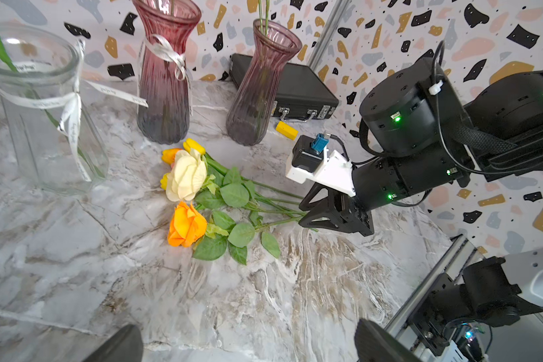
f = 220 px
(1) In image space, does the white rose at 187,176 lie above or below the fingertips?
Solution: above
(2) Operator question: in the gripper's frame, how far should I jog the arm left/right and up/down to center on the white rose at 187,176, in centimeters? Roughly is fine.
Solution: left by 10 cm, then down by 3 cm
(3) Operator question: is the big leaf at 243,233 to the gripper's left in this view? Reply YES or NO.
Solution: YES
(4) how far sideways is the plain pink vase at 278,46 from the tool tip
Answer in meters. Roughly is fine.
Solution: right by 0.05 m
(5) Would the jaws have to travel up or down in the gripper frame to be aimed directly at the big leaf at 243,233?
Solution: down
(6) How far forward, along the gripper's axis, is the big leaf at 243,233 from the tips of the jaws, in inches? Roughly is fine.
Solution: 10 in
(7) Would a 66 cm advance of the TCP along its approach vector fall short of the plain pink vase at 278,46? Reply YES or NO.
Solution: NO
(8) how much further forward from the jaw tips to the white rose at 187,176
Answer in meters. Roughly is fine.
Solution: 0.27 m
